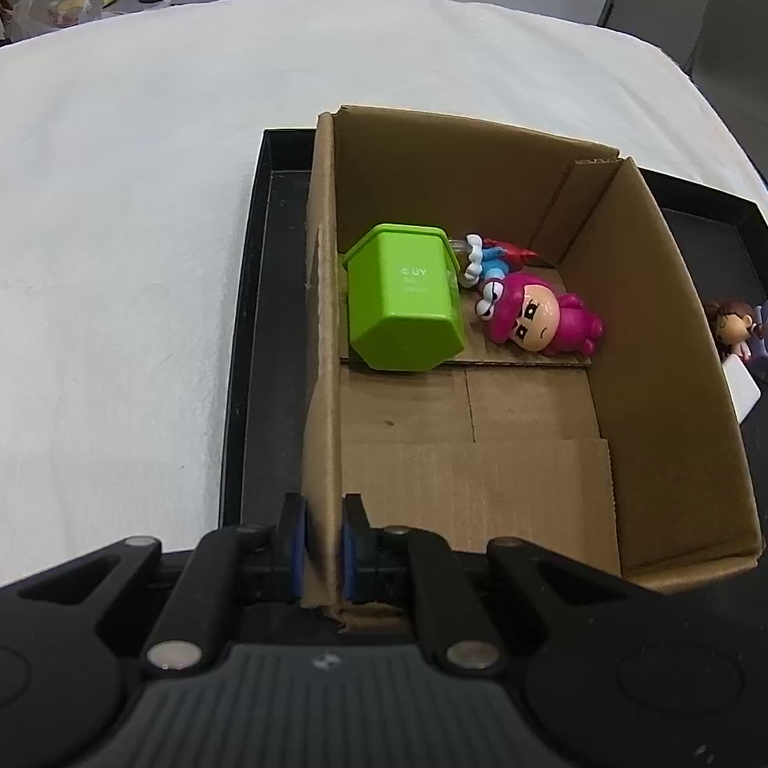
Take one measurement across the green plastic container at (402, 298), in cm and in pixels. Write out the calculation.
True size ≈ 6.5 cm
Edge pixels: (399, 224), (407, 372)
Size in pixels = √((407 − 399)² + (372 − 224)²) = 148 px
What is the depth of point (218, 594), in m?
0.073
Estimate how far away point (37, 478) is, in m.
0.237
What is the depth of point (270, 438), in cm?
24.8
